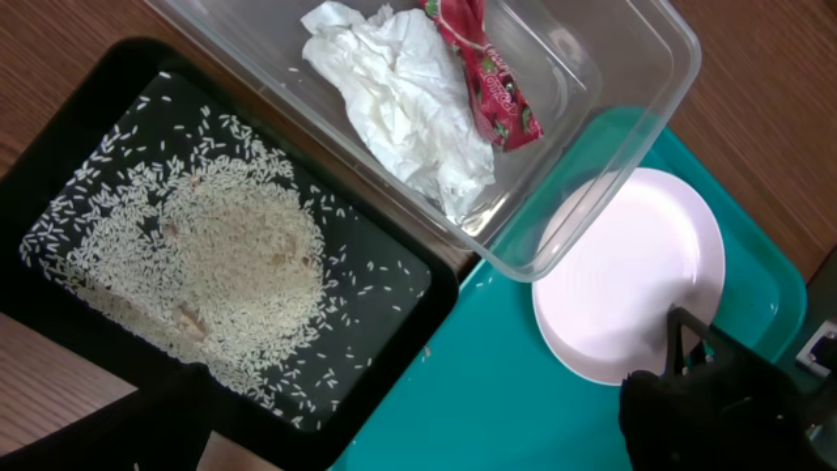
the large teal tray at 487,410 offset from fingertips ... right 5.8 cm, down 22.4 cm and forward 19.3 cm
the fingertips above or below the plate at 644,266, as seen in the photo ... below
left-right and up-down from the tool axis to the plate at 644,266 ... right 20.0 cm and down 11.8 cm
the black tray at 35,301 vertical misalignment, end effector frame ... down 9.3 cm
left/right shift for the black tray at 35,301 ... left 26.0 cm
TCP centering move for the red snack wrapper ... right 5.7 cm and up 1.7 cm
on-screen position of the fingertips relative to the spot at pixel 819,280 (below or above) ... below
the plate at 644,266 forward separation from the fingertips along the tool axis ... 25.8 cm
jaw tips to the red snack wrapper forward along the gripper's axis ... 22.4 cm
